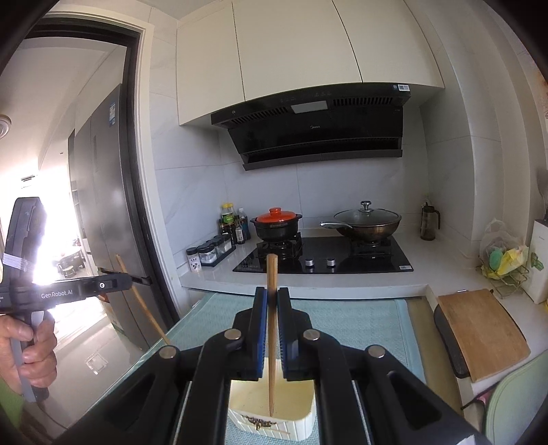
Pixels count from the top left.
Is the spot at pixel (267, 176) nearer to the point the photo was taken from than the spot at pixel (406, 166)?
no
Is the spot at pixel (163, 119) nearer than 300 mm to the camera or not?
no
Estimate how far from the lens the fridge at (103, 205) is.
914 mm or so.
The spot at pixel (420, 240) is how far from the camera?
I'd estimate 887 mm.
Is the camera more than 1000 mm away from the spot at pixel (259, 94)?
no
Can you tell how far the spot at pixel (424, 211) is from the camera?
Around 865 mm.
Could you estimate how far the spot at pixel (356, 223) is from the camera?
758 mm or so.
